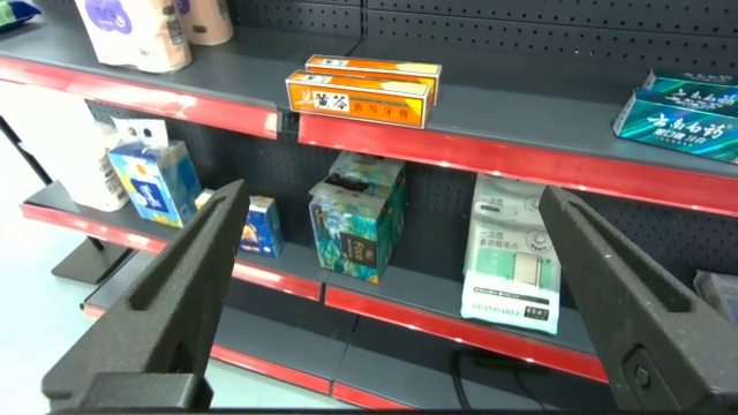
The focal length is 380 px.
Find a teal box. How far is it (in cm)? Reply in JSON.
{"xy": [155, 168], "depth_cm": 75.2}
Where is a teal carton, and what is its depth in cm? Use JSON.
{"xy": [360, 197], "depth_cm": 67.0}
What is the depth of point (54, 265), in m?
1.40
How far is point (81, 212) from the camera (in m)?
0.90
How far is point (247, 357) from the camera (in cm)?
101.0
